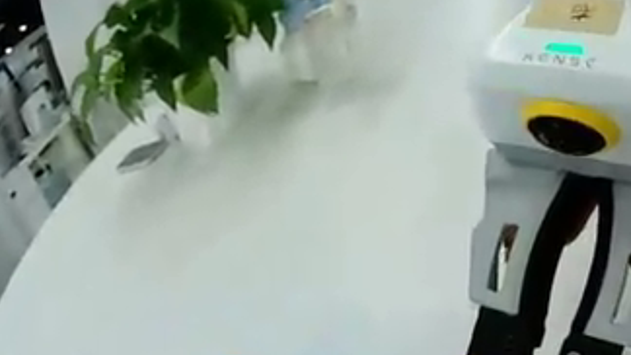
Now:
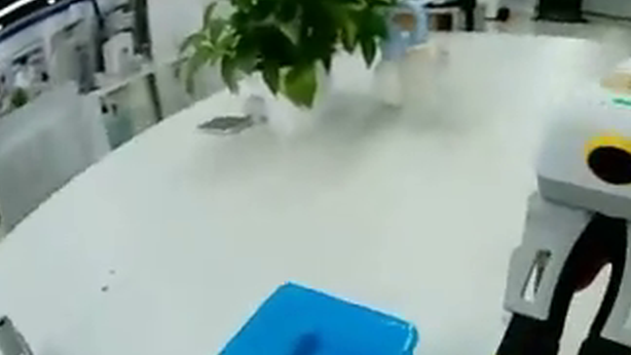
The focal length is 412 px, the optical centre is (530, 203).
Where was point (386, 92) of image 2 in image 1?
[298, 70]
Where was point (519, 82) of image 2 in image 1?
[441, 22]
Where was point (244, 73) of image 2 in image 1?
[138, 97]
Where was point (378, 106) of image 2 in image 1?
[293, 87]
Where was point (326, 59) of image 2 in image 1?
[221, 53]
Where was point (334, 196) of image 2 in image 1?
[261, 210]
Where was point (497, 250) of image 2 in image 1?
[460, 234]
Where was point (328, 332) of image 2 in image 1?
out of view
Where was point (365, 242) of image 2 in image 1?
[306, 262]
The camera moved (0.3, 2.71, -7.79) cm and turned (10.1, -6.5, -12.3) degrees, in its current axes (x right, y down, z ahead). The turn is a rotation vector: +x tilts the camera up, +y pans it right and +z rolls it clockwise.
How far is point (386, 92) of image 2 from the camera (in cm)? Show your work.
Match in image 1: (298, 70)
Lens distortion: too large to triangulate
Depth by eye ≈ 73.4 cm
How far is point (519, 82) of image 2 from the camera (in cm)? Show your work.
Match in image 1: (441, 22)
Lens distortion: too large to triangulate
Depth by eye ≈ 94.3 cm
